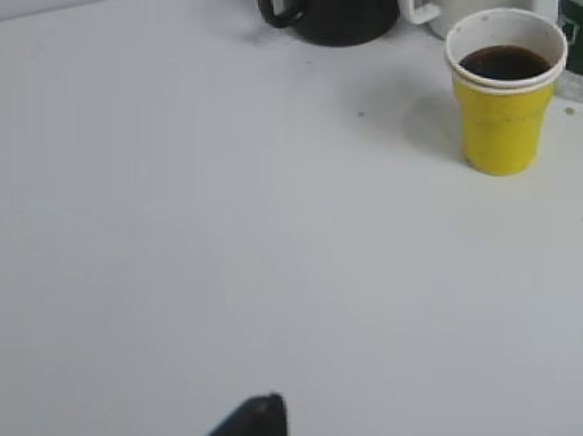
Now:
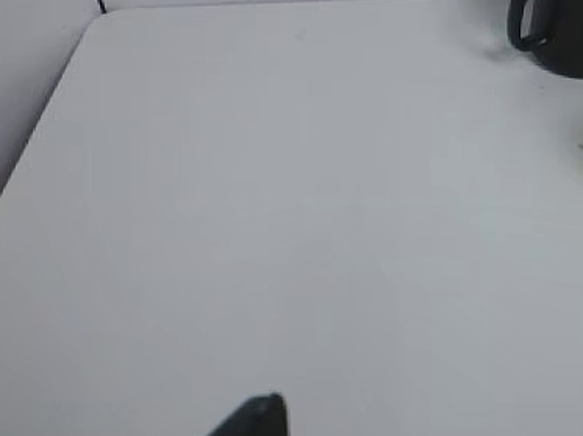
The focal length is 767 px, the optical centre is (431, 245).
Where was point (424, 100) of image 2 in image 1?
[190, 97]
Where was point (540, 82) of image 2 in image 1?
[306, 56]
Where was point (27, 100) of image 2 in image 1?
out of view
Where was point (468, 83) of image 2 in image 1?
[232, 71]
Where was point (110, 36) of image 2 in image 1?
out of view
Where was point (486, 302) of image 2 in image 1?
[299, 289]
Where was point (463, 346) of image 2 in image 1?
[284, 338]
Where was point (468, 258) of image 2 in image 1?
[271, 249]
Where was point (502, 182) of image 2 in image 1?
[289, 164]
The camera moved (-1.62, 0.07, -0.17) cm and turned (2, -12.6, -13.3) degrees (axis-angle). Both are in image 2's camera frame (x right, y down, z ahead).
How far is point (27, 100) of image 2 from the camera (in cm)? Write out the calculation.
In image 1: out of view, so can't triangulate
Depth by eye ≈ 59.4 cm
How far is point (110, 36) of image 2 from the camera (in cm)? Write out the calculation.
In image 1: out of view, so can't triangulate
Depth by eye ≈ 64.8 cm
